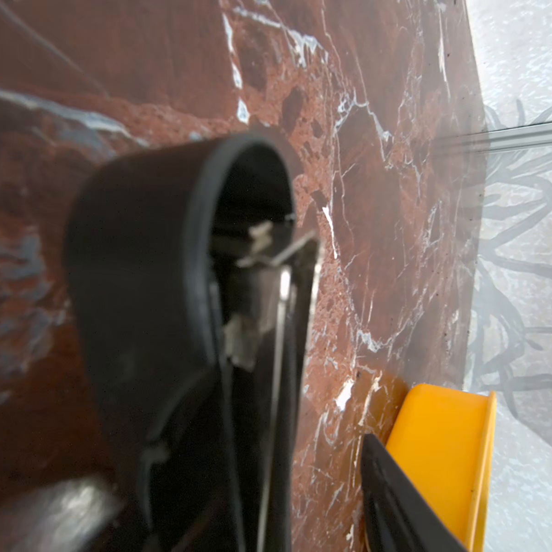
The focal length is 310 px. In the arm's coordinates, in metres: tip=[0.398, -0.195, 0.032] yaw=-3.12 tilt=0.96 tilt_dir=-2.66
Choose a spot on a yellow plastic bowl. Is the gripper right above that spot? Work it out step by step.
Yellow plastic bowl: at (440, 445)
Going straight down, the gripper lands at: (227, 427)
Error right in the picture ≈ 0.167 m
Error up in the picture ≈ -0.075 m
Picture right, in the arm's axes = (cos(yaw), sin(yaw)) = (cos(-3.12), sin(-3.12)) = (-1.000, -0.022)
Picture up, in the arm's axes = (-sin(yaw), cos(yaw)) = (0.022, -1.000)
Move = error right × picture right + error up × picture up = 0.167 × (-1.000, -0.022) + (-0.075) × (0.022, -1.000) = (-0.169, 0.071) m
Target = tip + move = (0.398, -0.195) + (-0.169, 0.071) = (0.229, -0.124) m
Distance to move = √((-0.169)² + 0.071²) = 0.183 m
Lined up (within 0.02 m)? 0.183 ≥ 0.02, so no
